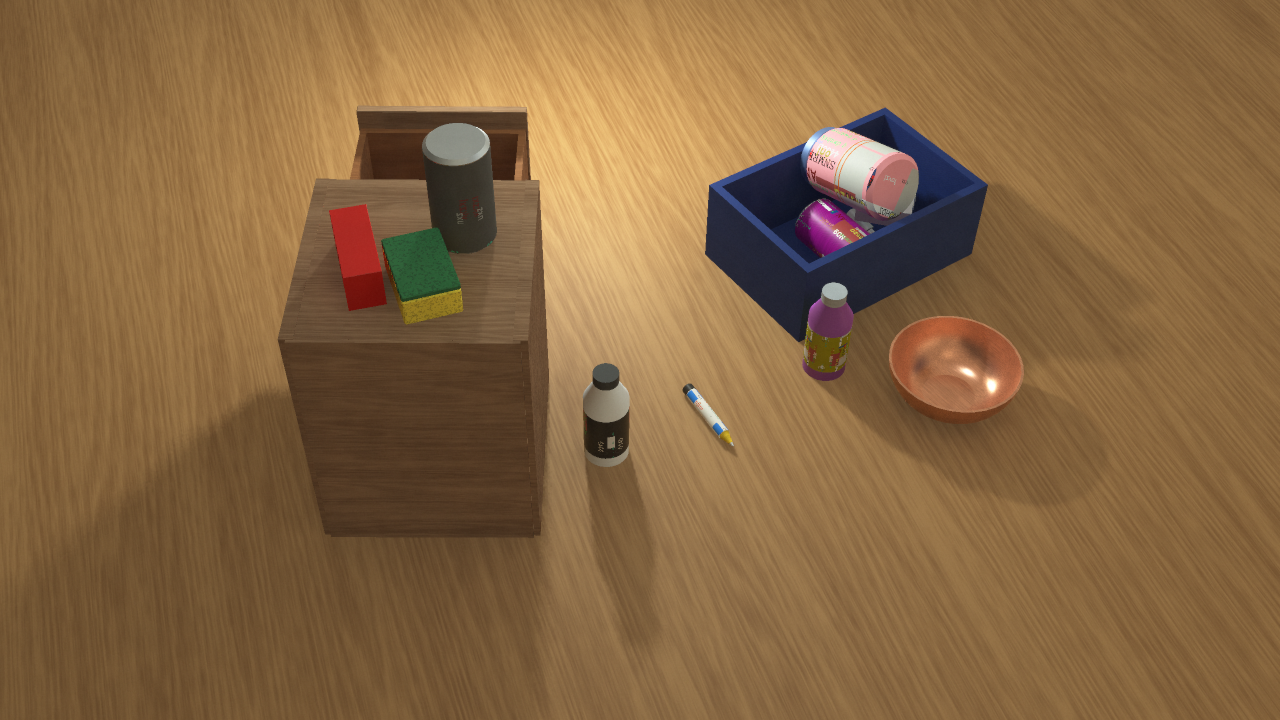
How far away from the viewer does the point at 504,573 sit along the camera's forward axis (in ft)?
5.14

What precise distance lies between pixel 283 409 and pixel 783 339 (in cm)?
62.5

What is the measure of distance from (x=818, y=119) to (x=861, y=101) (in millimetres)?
83

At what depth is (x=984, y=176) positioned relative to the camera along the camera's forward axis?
2053mm

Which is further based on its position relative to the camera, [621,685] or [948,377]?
[948,377]

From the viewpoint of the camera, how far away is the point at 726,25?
2312 mm

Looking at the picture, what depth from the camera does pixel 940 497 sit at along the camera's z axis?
1648mm

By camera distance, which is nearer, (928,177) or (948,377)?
(948,377)

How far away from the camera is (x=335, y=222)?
56.26 inches

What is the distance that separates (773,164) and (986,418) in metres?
0.44

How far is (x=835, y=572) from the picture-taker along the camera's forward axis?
1574mm

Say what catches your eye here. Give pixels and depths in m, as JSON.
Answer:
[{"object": "block", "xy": [358, 257], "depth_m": 1.394}, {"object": "marker", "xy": [707, 413], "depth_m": 1.714}]

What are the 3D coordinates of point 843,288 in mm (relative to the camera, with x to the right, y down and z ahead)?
(242, -85, 1702)

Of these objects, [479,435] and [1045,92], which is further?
[1045,92]

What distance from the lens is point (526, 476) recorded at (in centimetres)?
152.4

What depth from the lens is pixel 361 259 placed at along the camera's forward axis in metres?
1.39

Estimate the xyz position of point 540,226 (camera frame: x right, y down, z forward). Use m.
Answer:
(-0.109, -0.147, 1.576)

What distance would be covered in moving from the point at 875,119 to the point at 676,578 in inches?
29.03
